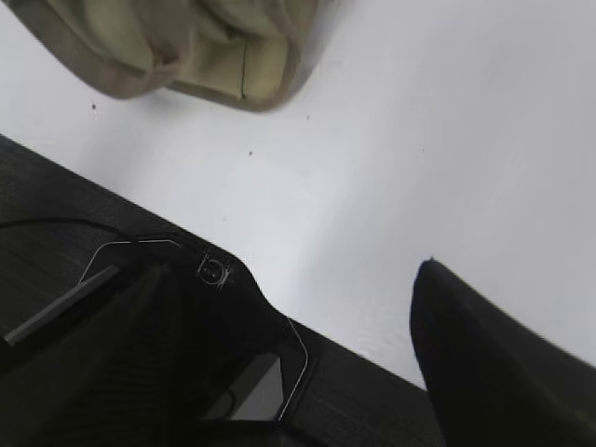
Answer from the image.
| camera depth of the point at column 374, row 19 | 40cm |
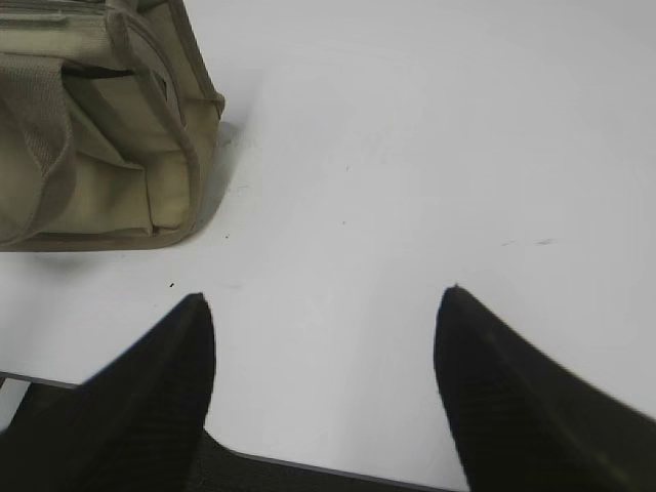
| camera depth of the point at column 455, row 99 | 49cm |
